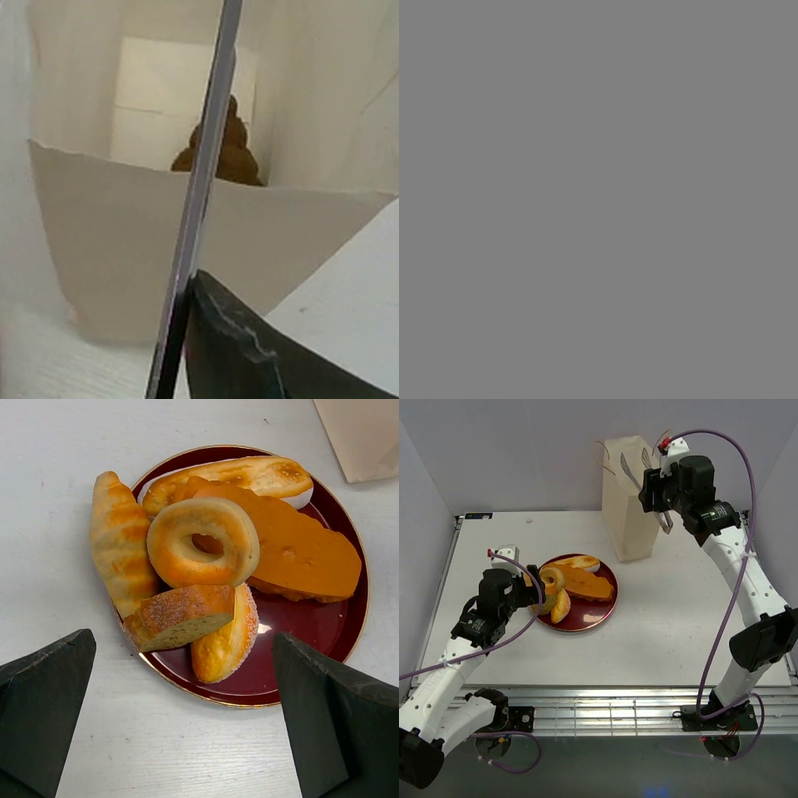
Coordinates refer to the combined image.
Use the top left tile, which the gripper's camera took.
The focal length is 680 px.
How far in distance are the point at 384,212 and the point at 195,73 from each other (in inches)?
7.43

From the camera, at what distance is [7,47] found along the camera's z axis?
584 mm

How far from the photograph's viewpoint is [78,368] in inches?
19.15

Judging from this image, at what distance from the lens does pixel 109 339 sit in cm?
49.3

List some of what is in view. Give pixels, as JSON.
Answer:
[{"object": "paper bag", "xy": [202, 241]}]

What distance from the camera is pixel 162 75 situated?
0.57 metres

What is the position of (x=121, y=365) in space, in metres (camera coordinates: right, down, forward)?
(-0.058, 0.122, 0.491)

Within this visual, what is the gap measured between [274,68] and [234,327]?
41.9 centimetres

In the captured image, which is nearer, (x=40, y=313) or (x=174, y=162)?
(x=40, y=313)

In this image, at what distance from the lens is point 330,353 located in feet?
1.68

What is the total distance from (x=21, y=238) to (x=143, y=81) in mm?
165

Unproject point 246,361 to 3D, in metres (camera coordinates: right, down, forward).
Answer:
(0.006, 0.022, 0.094)

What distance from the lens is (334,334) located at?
1.698 ft

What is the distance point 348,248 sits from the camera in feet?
1.78

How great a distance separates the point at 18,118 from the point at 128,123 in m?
0.10

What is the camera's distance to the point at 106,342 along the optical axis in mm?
496
